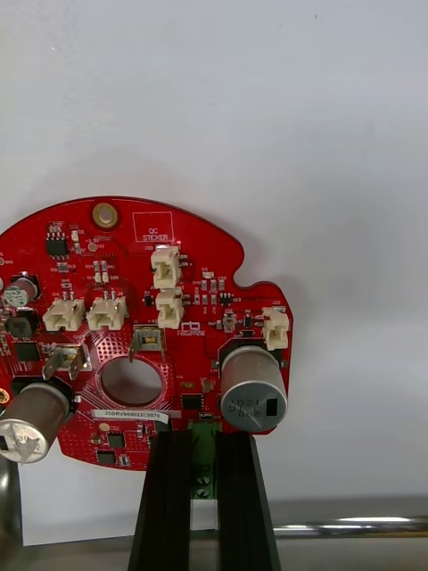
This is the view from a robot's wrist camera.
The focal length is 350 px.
Q: the depth at the round red circuit board @ x=134, y=330 in cm?
A: 9.4
Q: Work out how far the spot at x=42, y=318 is from the camera's viewpoint. (in cm)
A: 9.3
Q: What's the additional depth of the spot at x=99, y=477 compared with the spot at x=288, y=45 in cm?
A: 4.9
Q: I want to know how far the spot at x=327, y=284 is from the camera. (in cm)
A: 10.6
Q: How far does the camera sit from the spot at x=350, y=465 in cm?
A: 13.5
Q: What's the distance between the round red circuit board @ x=134, y=330 and the spot at x=350, y=465 in cm?
A: 10.4
Q: How far is the spot at x=276, y=517 from me, looking through this camera in cm?
A: 14.3
Q: Find the distance between the spot at x=291, y=289 and the camera. (in cm)
A: 10.6
